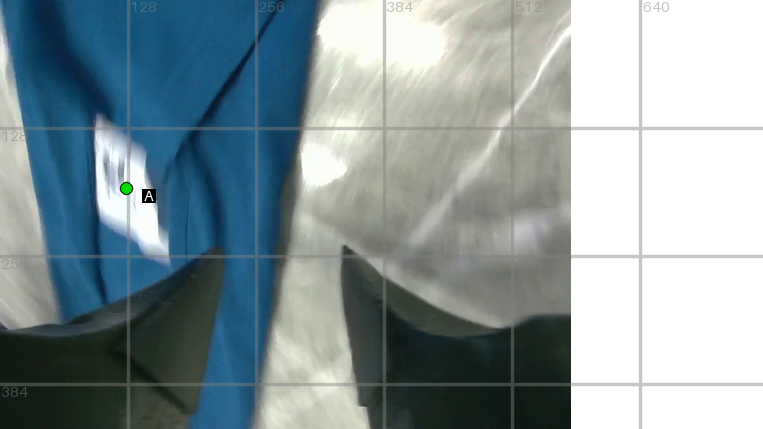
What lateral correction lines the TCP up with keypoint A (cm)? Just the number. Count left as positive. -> 11.0
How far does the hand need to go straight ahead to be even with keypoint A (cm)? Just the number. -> 8.4
